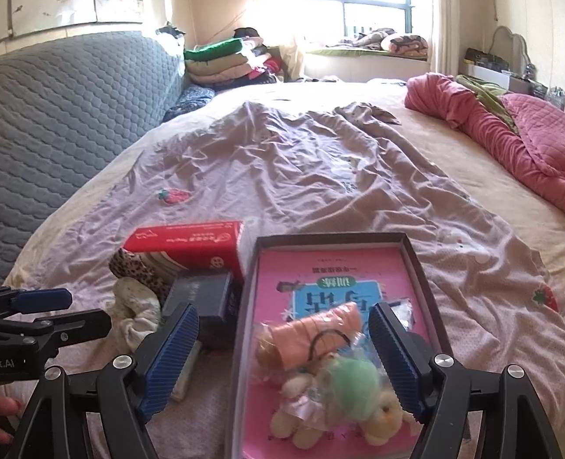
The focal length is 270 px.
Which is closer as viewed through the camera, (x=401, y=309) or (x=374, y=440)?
(x=374, y=440)

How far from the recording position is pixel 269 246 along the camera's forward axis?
1.286ft

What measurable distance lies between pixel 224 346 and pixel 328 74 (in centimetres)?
292.4

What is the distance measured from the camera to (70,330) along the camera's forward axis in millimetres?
106

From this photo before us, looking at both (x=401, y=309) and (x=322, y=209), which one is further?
(x=322, y=209)

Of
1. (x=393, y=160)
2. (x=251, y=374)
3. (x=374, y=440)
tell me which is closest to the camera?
(x=374, y=440)

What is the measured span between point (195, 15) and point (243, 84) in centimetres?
137.7

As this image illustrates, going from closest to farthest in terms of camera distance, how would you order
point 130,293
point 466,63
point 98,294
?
1. point 130,293
2. point 98,294
3. point 466,63

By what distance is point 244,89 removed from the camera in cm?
159.0

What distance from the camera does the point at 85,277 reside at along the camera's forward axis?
39.0 centimetres

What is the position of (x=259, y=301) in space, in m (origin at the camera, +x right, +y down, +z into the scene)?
(-0.030, 0.091, 0.335)

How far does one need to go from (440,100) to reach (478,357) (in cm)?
99.3

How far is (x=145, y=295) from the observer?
29.8cm

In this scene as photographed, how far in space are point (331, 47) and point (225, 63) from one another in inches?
62.21

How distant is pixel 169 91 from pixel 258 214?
130.0 centimetres

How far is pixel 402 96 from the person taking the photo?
124.4 centimetres

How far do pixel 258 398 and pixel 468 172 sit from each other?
0.704 metres

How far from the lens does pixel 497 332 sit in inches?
9.62

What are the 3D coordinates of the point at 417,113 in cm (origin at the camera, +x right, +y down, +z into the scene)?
(58.5, -51.0, 99.2)

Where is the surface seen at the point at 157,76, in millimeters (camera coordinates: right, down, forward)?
(-698, -851, 1208)

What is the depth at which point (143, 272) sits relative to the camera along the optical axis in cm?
30.1

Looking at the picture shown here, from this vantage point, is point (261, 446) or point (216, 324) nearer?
point (261, 446)

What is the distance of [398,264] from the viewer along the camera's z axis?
0.358 metres
